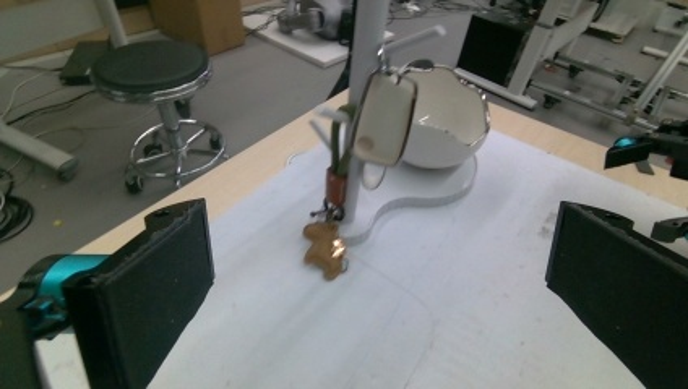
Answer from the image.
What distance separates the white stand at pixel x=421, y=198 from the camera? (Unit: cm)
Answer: It's roughly 40 cm from the lens.
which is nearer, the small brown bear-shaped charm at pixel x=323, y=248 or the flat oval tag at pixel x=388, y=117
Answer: Looks like the flat oval tag.
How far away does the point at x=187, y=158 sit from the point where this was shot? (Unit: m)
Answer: That's 1.22 m.
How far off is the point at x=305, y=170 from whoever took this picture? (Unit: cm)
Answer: It's 43 cm away.
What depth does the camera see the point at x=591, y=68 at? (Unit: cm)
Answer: About 217 cm from the camera.
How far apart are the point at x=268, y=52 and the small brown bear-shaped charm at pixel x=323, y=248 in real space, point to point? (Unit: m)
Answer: They're about 2.04 m apart.
